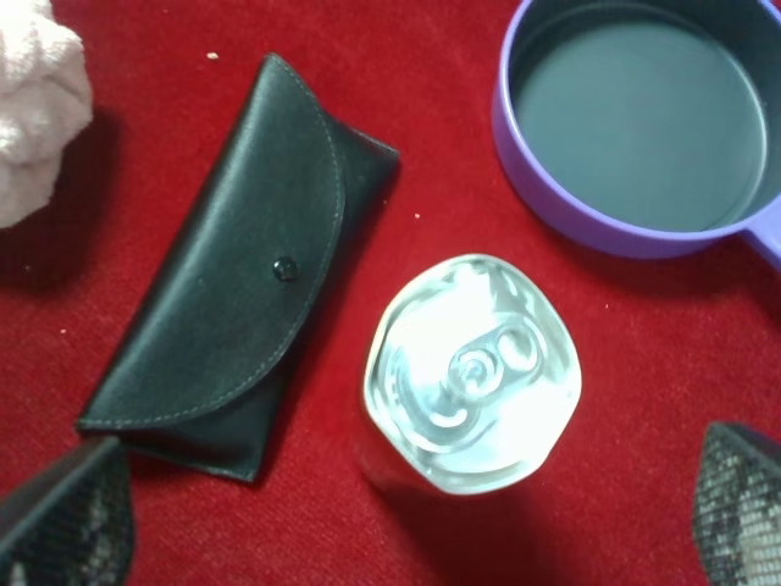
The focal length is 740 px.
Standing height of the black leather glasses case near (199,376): 0.04 metres
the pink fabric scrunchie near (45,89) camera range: 0.30 metres
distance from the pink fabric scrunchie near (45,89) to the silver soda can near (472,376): 0.22 metres
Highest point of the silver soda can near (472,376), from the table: 0.15 metres
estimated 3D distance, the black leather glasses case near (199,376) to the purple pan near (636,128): 0.24 metres
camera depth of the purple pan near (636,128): 0.37 metres
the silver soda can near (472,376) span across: 0.05 metres
